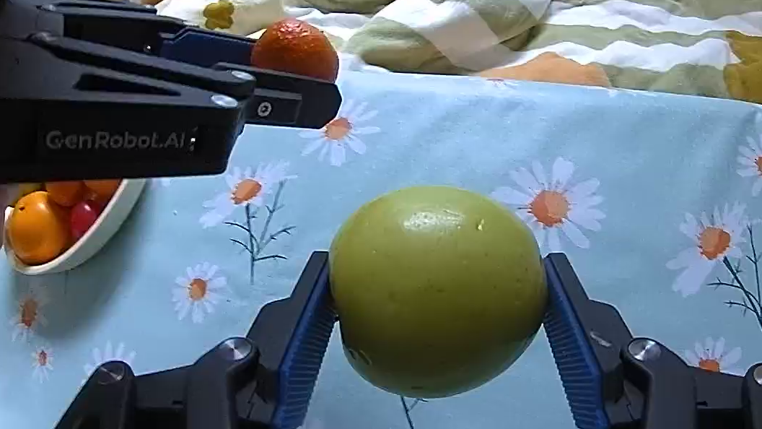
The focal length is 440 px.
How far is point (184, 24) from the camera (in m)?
0.151
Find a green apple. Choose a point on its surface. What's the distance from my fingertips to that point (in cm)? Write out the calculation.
Where the fingertips would meet: pixel (439, 275), depth ~ 12.9 cm
Green apple: pixel (436, 272), depth ~ 9.4 cm
Ahead = object depth - fingertip depth = 9.4 - 12.9 = -3.5 cm
Right of the fingertips ~ -0.1 cm
Down from the fingertips ~ -1.1 cm
Distance = sqrt(ahead**2 + right**2 + down**2) = sqrt((-3.5)**2 + (-0.1)**2 + (-1.1)**2) = 3.7 cm
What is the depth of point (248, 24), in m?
0.703
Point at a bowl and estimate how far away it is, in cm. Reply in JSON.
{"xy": [119, 207], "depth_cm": 24.7}
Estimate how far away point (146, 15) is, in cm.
14.1
